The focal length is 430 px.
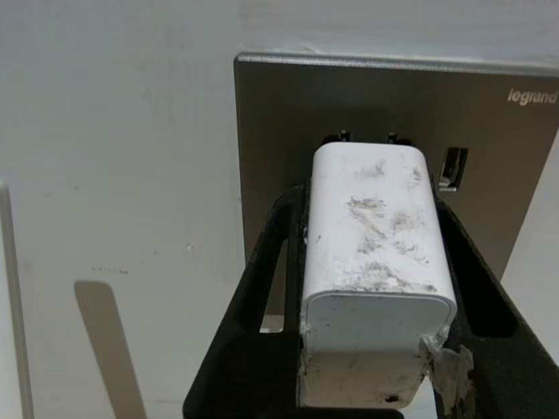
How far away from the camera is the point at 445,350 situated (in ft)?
0.273

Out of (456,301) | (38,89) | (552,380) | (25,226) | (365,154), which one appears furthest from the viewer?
(25,226)

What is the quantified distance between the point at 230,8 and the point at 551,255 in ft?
0.444

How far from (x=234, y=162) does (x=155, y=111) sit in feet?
0.090

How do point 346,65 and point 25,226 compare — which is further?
point 25,226

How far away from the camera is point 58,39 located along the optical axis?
4.94 inches

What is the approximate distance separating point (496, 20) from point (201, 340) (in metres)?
0.161

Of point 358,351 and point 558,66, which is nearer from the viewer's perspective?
point 358,351

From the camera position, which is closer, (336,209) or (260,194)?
(336,209)

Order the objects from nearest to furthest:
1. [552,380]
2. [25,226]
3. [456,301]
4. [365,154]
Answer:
[552,380]
[456,301]
[365,154]
[25,226]

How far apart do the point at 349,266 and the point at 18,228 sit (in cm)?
13.2

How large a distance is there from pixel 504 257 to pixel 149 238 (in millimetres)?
125

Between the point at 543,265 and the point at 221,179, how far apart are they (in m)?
0.121

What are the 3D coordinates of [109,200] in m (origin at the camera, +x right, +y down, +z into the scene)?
(-0.057, -0.003, 0.153)

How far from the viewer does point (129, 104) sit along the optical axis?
0.437ft

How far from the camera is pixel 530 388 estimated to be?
0.212 feet

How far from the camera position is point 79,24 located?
123mm

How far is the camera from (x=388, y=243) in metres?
0.089

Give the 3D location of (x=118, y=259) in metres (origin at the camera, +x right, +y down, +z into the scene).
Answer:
(-0.059, 0.019, 0.168)

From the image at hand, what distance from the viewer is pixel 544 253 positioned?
0.148 metres

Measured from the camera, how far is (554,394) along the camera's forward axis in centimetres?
6.3

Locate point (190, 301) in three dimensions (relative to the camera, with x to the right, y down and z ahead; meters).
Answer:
(-0.035, 0.037, 0.176)

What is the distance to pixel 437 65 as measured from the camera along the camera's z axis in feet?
0.363
